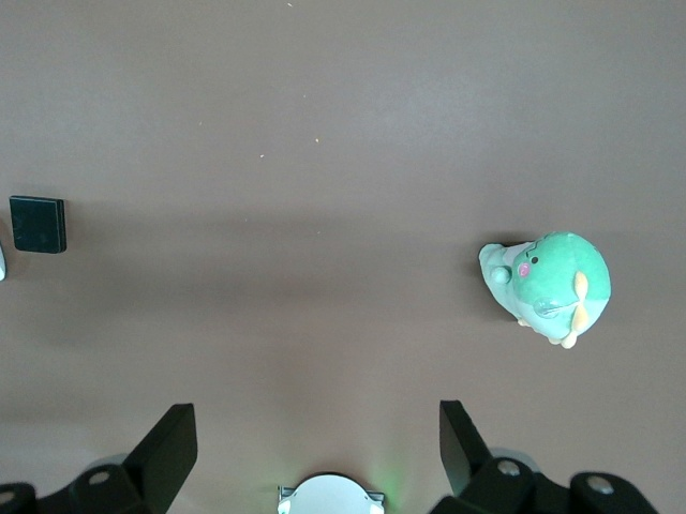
The range from the camera to the spot at pixel [336, 495] is 693mm.
The spot at pixel [376, 366] sits 671mm from the camera.
Relative to the camera, the spot at pixel [521, 413] sits at a depth of 679mm.
Between the spot at pixel [300, 104] and the spot at pixel [521, 413], the distance is 597mm.
